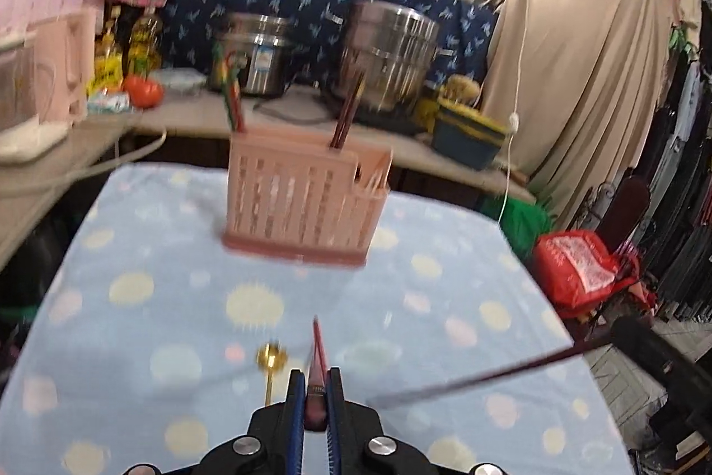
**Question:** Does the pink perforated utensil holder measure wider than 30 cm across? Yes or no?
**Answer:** no

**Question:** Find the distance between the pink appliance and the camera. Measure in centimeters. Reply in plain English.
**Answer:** The photo places the pink appliance at a depth of 46.1 cm.

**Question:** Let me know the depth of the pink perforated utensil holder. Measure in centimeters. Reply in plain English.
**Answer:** From the lens, the pink perforated utensil holder is about 37.8 cm away.

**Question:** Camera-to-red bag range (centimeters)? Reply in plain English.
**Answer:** The camera sees the red bag at a depth of 91.5 cm.

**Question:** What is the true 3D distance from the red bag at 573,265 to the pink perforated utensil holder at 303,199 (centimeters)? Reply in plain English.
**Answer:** The red bag at 573,265 and the pink perforated utensil holder at 303,199 sit about 103.1 cm from each other.

